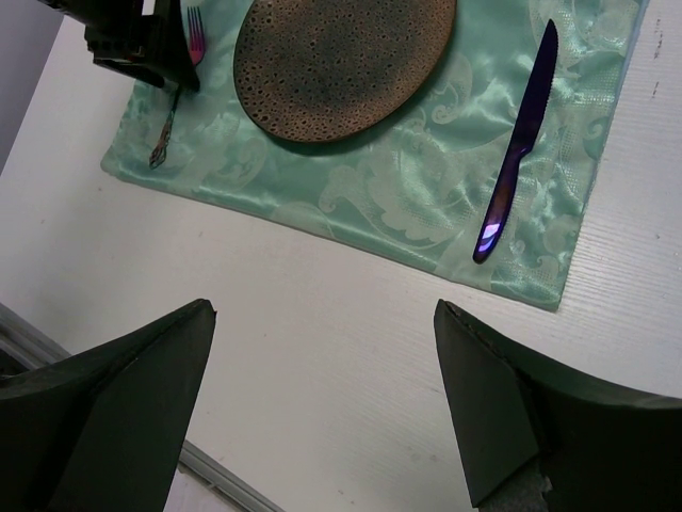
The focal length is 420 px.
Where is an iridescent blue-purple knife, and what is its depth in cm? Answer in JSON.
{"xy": [534, 104], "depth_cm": 34.2}
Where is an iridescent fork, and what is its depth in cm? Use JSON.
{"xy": [197, 40], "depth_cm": 52.0}
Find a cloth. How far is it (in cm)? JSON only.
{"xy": [399, 192], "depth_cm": 37.8}
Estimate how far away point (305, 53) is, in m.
0.445
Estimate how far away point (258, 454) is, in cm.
39.4
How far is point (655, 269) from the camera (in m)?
0.293
